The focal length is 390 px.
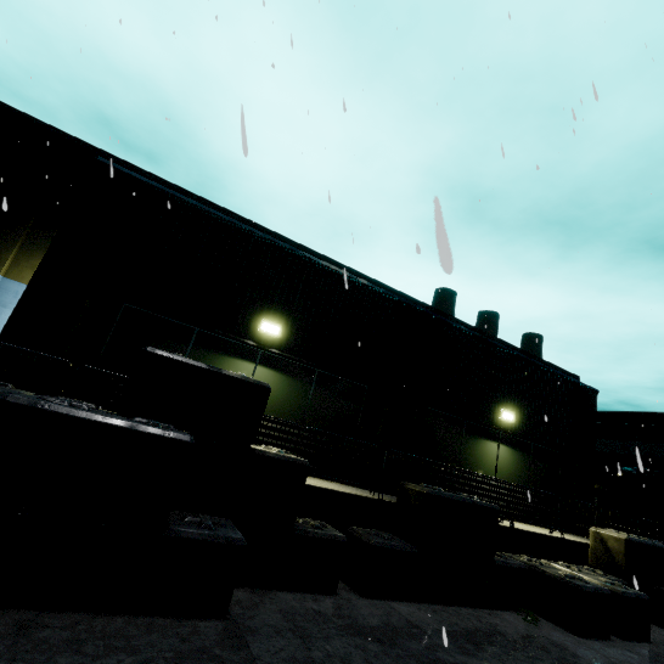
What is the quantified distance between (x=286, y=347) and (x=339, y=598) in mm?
5124

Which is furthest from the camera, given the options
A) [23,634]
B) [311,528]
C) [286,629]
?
[311,528]

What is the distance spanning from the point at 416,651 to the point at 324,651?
1357 mm

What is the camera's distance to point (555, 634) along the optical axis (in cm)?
695

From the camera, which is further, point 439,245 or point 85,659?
point 85,659

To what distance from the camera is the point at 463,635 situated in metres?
5.90

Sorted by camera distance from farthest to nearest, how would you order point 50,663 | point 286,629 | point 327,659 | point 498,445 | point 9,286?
1. point 9,286
2. point 498,445
3. point 286,629
4. point 327,659
5. point 50,663

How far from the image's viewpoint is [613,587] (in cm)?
800

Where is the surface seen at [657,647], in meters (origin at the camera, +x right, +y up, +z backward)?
(6.48, -6.25, -7.62)

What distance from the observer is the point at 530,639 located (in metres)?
6.42

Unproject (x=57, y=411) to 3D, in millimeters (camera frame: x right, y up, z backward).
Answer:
(-2888, -836, -4333)

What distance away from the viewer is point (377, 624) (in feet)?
18.2

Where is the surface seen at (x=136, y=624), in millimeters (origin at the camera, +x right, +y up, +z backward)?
(-1950, -2949, -4168)

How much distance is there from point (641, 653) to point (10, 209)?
21.0m

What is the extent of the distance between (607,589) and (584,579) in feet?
1.51

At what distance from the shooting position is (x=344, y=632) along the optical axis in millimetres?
5063

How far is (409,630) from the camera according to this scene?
561cm

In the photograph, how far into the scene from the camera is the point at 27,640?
3.54 metres

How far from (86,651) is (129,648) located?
0.35 meters

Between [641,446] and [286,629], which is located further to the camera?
[641,446]

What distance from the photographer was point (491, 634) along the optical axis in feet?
20.4

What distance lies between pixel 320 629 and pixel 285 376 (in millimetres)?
5265

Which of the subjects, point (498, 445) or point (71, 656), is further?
point (498, 445)
